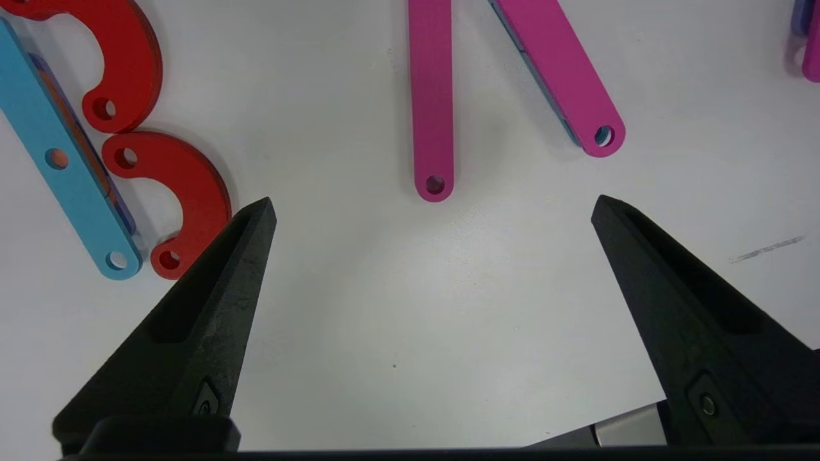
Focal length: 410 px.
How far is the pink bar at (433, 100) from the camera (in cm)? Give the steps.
Real size: about 1.8 cm
Opposite edges: (411, 101), (452, 100)
Size in pixels = sqrt((452 - 411)^2 + (101 - 100)^2) = 41 px
Depth = focal length * real size / size in pixels = 410 * 1.8 / 41 = 18.0 cm
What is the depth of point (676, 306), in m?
0.084
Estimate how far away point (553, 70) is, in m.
0.177
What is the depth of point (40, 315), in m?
0.214
